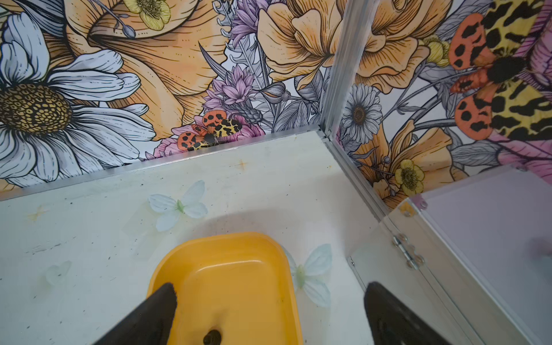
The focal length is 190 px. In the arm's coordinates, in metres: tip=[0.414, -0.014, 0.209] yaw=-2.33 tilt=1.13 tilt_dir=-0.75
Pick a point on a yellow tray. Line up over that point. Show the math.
Yellow tray: pixel (228, 274)
Going straight down, the gripper lands at: (270, 324)
Error right in the image ~ -0.061 m
Error up in the image ~ 0.057 m
Image right, in the arm's axes = (cos(yaw), sin(yaw)) = (cos(-2.33), sin(-2.33)) = (-0.688, -0.725)
Image up, in the arm's axes = (-sin(yaw), cos(yaw)) = (0.725, -0.688)
Move = error right * image right + error up * image up = -0.061 * (-0.688, -0.725) + 0.057 * (0.725, -0.688) = (0.083, 0.005) m
Target = tip + move = (0.414, -0.014) + (0.083, 0.005) = (0.497, -0.009) m
Length of the move = sqrt(0.083**2 + 0.005**2) = 0.083 m
Already lined up (within 0.02 m)? 0.083 >= 0.02, so no
